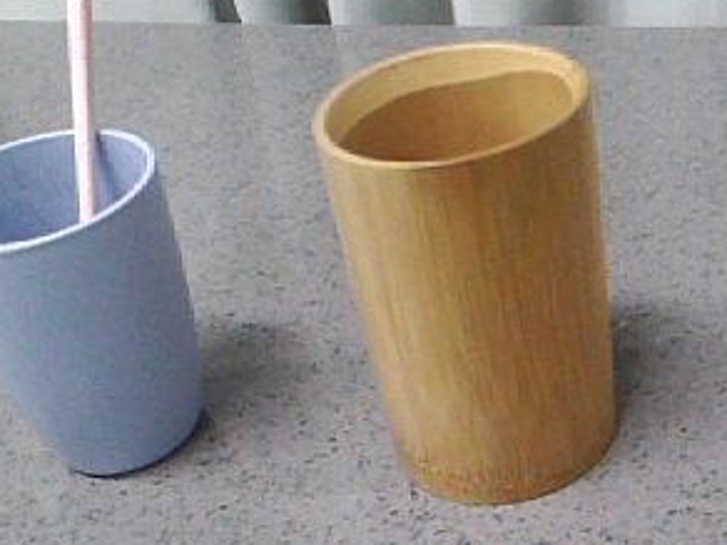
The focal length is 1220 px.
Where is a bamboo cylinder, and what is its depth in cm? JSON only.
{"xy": [469, 267], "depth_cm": 34.3}
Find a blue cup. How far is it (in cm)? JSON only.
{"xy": [68, 299], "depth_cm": 37.9}
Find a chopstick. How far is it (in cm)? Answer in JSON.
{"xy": [78, 6], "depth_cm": 40.6}
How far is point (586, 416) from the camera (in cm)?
39.5
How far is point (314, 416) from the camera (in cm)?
45.2
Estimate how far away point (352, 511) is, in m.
0.41
